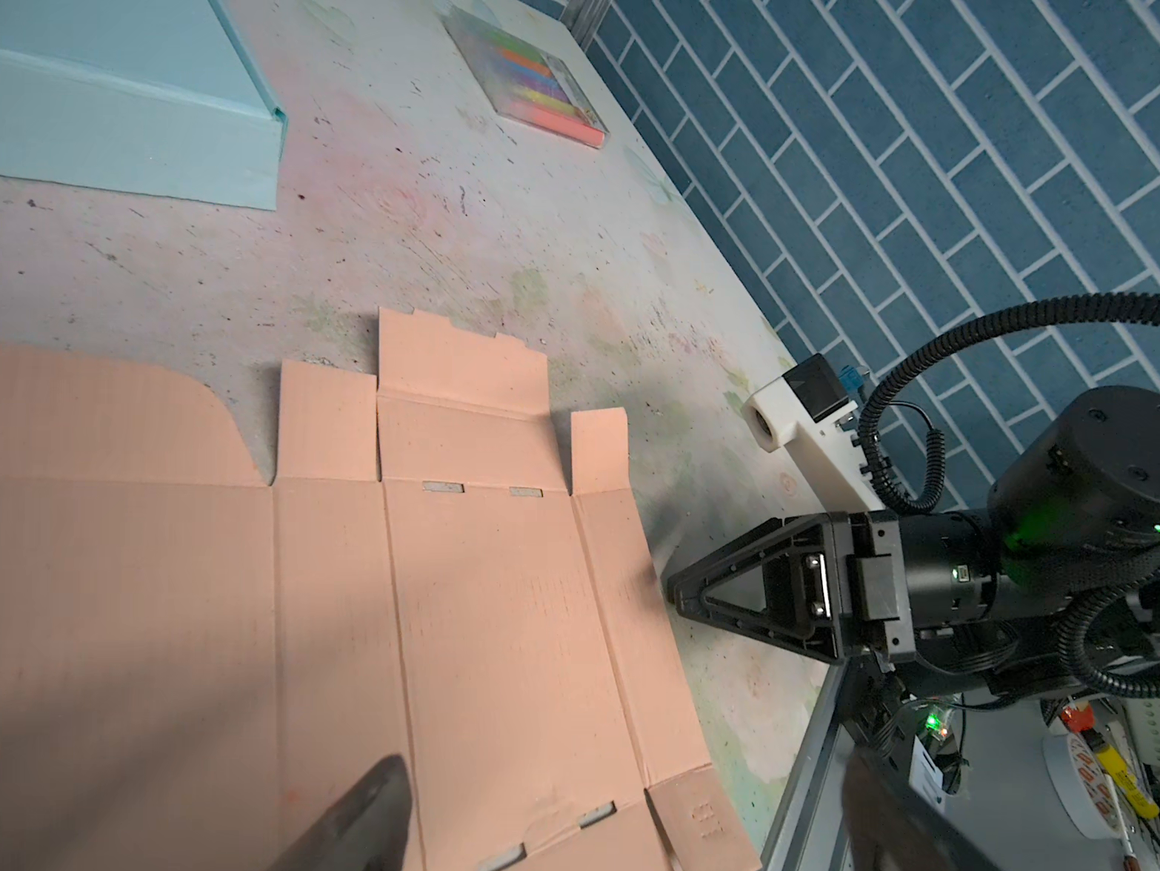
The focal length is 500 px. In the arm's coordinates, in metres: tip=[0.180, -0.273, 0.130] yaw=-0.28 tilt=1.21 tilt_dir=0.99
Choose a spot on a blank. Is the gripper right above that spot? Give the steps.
Blank: at (470, 616)
Going straight down, the gripper lands at: (399, 830)
Gap right in the image ≈ 0.012 m
Gap up in the image ≈ 0.074 m
Image right, in the arm's axes = (cos(yaw), sin(yaw)) = (cos(-0.28), sin(-0.28)) = (0.961, -0.276)
Image up, in the arm's axes = (-sin(yaw), cos(yaw)) = (0.276, 0.961)
Move = gap right × image right + gap up × image up = 0.012 × (0.961, -0.276) + 0.074 × (0.276, 0.961) = (0.032, 0.068) m
Target = tip + move = (0.180, -0.273) + (0.032, 0.068) = (0.212, -0.205) m
Distance to move = √(0.032² + 0.068²) = 0.075 m
Lined up (within 0.02 m)? 0.075 ≥ 0.02, so no
